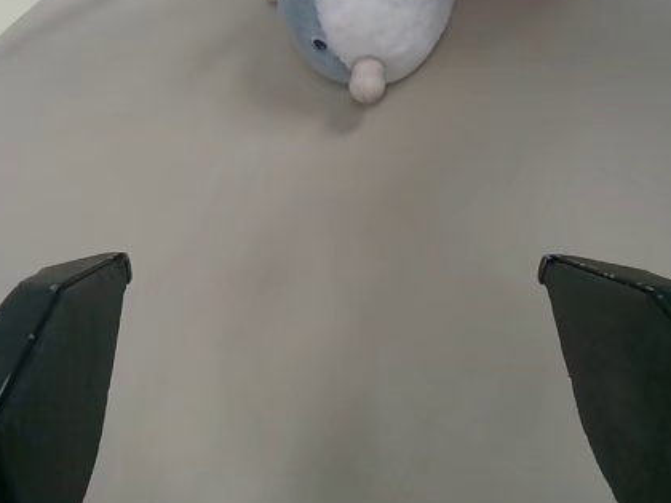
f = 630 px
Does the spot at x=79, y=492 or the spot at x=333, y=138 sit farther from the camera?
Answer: spot at x=333, y=138
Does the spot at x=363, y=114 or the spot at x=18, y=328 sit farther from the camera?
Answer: spot at x=363, y=114
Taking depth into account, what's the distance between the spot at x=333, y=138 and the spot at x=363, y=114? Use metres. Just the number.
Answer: 0.015
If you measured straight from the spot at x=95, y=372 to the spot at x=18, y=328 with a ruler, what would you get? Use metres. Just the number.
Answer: 0.020
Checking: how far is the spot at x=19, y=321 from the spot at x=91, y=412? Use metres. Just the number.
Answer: 0.020
